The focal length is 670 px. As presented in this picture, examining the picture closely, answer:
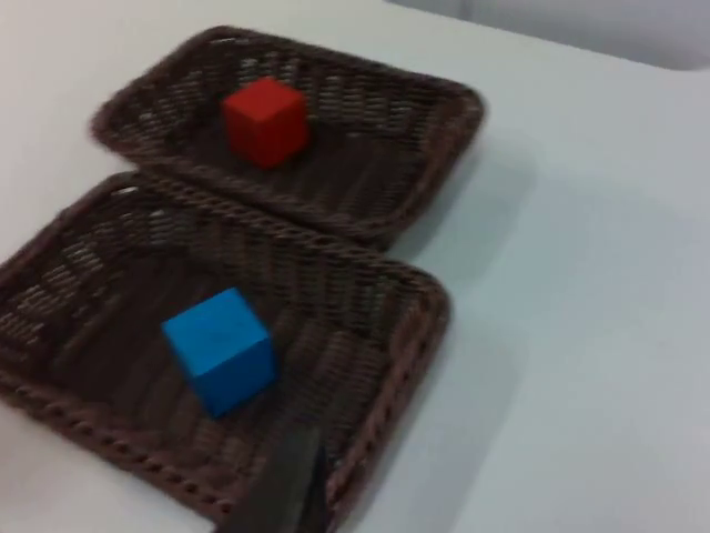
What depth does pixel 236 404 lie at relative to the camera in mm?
436

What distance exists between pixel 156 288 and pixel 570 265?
315 millimetres

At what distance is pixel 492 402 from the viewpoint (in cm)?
44.3

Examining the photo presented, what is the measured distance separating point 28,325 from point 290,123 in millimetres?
260

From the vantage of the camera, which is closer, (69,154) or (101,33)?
(69,154)

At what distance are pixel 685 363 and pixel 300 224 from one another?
0.278 m

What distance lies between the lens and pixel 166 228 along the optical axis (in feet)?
1.722

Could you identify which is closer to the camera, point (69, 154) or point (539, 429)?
point (539, 429)

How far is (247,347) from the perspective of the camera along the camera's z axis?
0.404m

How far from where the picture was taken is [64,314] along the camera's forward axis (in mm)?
491

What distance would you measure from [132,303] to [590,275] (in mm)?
343

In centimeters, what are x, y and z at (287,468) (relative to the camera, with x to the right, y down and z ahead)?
(-0.9, 2.6, 9.7)

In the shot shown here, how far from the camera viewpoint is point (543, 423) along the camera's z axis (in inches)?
16.99

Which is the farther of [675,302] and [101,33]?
[101,33]

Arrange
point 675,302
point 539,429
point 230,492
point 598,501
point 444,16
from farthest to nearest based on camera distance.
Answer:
1. point 444,16
2. point 675,302
3. point 539,429
4. point 598,501
5. point 230,492

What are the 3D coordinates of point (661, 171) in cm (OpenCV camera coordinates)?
(26.4, -9.8, 58.6)

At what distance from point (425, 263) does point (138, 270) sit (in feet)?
0.730

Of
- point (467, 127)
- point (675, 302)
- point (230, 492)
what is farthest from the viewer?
point (467, 127)

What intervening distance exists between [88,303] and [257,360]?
0.164 m

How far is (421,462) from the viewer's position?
0.418 m

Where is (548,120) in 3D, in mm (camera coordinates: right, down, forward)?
(184, -156, 643)

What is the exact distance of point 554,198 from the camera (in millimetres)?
571

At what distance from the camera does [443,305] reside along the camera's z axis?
41.0cm
